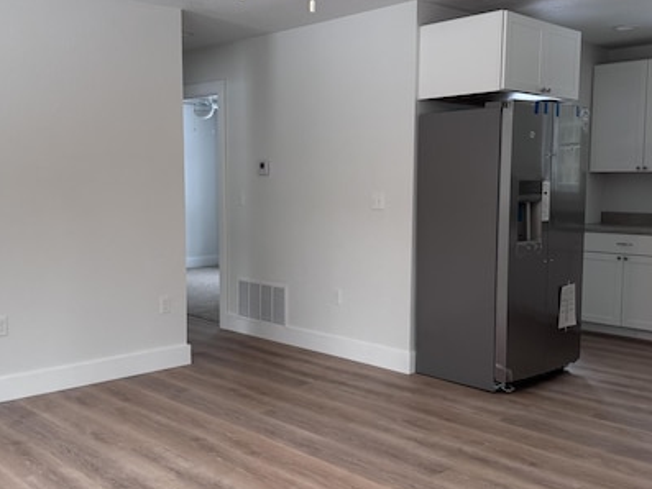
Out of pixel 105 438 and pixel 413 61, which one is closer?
pixel 105 438

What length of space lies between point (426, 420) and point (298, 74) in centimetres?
284

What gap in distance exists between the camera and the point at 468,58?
14.1 ft

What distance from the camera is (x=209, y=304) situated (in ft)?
23.5

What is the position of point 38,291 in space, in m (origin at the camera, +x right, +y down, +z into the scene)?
(-1.73, 0.28, 4.13)

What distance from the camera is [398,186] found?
469 cm

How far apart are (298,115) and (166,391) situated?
7.61ft

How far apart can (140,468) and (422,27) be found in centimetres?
315

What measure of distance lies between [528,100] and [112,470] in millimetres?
3367

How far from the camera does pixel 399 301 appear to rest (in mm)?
4724

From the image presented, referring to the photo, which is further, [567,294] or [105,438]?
[567,294]

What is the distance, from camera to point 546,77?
4472 mm

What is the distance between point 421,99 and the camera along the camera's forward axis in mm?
4549

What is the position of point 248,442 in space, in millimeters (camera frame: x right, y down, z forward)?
(-385, 986, 3439)

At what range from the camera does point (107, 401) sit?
4.03 m

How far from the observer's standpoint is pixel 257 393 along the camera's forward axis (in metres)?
4.25

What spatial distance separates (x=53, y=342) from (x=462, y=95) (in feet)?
9.91

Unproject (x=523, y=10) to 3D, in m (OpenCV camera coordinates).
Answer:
(1.35, -1.61, 4.79)

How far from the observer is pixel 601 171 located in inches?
245

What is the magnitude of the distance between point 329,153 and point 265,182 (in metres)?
0.76

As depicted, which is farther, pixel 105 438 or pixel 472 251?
pixel 472 251
